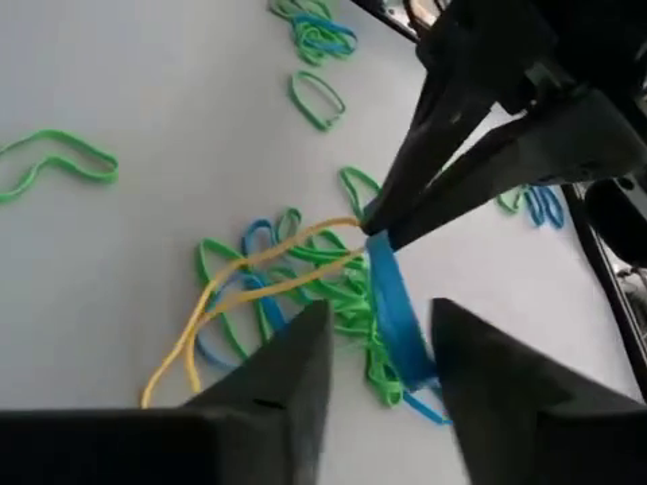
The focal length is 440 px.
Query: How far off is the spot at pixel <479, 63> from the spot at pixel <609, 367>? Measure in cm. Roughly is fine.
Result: I'd say 43 cm.
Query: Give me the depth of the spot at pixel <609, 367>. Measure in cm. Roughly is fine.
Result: Close to 43 cm.
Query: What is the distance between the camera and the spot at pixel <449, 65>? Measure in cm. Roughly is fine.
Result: The camera is 15 cm from the spot at pixel <449, 65>.
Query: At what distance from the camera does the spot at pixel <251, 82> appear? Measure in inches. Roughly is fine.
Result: Depth: 14 in.
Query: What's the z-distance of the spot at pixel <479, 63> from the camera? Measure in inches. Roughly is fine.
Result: The camera is 5 in from the spot at pixel <479, 63>.
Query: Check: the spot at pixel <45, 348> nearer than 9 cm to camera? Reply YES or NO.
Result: NO
